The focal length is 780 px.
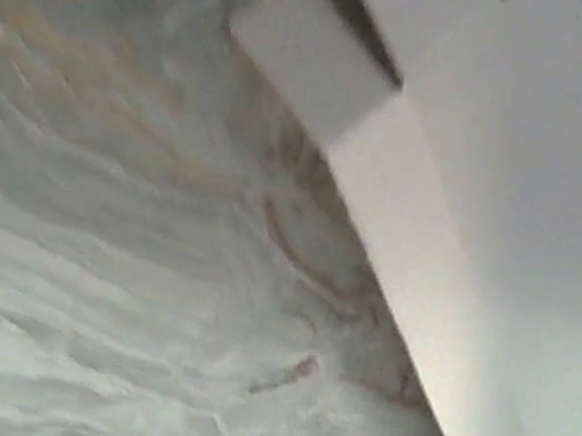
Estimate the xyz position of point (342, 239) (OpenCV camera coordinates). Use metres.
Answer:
(0.014, 0.006, 0.216)

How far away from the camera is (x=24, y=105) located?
0.499 feet

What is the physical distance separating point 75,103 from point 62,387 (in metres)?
0.06

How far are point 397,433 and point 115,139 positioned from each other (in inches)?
5.48

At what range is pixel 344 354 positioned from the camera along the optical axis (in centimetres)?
22.5

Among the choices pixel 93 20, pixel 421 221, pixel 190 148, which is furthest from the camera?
pixel 421 221

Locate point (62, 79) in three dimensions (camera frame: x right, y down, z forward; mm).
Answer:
(-45, -27, 156)

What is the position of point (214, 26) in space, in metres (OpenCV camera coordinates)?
(-0.017, -0.043, 0.177)

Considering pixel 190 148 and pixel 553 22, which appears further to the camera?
pixel 553 22

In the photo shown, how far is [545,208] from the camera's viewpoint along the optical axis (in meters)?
0.24

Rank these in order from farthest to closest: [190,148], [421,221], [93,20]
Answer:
[421,221]
[190,148]
[93,20]

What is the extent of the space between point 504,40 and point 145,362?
0.414 ft

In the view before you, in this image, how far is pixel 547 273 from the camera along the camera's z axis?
249 millimetres

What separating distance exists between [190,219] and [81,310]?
32 millimetres

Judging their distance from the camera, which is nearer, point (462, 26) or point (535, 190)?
point (462, 26)

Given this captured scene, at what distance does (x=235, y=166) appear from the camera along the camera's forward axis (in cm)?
18.7

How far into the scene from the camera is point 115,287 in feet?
0.56

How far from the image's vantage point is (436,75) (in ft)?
0.63

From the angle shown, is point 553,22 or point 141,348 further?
point 553,22

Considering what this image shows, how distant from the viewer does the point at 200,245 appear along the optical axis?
0.18 meters

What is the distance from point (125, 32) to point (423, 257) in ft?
0.31

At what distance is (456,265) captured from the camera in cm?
21.5

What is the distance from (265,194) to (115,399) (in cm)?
6.0
